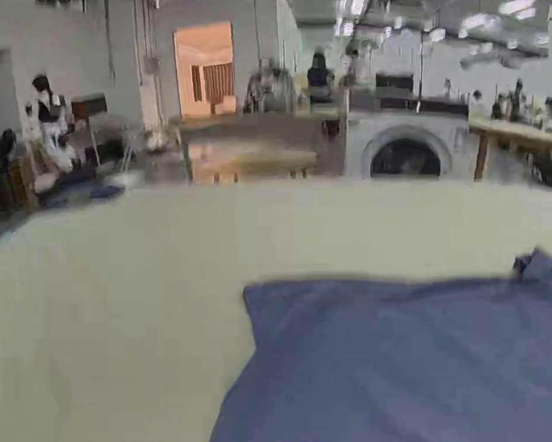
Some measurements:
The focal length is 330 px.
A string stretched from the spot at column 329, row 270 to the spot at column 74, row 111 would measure 5418mm.
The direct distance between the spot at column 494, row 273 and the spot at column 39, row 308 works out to 757mm.
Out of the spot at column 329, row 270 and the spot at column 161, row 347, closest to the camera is the spot at column 161, row 347.
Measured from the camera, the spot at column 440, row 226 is 662mm away.
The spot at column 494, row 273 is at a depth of 477mm.
